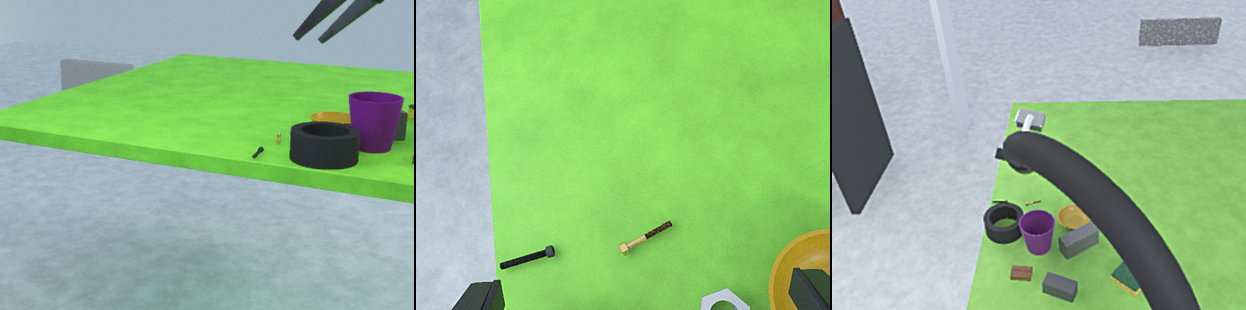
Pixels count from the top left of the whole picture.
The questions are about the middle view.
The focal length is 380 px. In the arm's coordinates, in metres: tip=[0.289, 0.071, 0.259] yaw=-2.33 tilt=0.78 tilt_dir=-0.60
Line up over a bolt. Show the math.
Bolt: at (643, 238)
Spot straight below the gripper: (666, 289)
Offset right in the picture: about -0.015 m
Offset up in the picture: about 0.039 m
Picture right, in the arm's axes = (cos(yaw), sin(yaw)) = (cos(-2.33), sin(-2.33)) = (-0.688, -0.725)
Picture up, in the arm's axes = (-sin(yaw), cos(yaw)) = (0.725, -0.688)
Move = offset right * picture right + offset up * picture up = -0.015 * (-0.688, -0.725) + 0.039 * (0.725, -0.688) = (0.039, -0.016) m
Target = tip + move = (0.289, 0.071) + (0.039, -0.016) = (0.328, 0.055) m
Length of the move = sqrt(0.039^2 + (-0.016)^2) = 0.042 m
Lined up before moving (within 0.02 m)? 0.042 >= 0.02, so no
